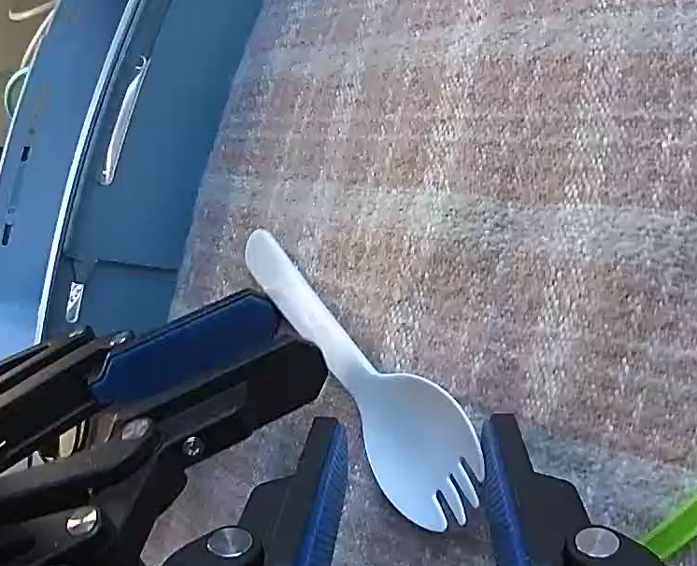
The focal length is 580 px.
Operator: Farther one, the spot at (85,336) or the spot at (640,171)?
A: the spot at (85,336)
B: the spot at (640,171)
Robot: A
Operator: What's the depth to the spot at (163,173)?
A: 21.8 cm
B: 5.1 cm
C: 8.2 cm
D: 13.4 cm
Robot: A
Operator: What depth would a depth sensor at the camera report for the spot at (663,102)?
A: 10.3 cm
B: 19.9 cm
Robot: A
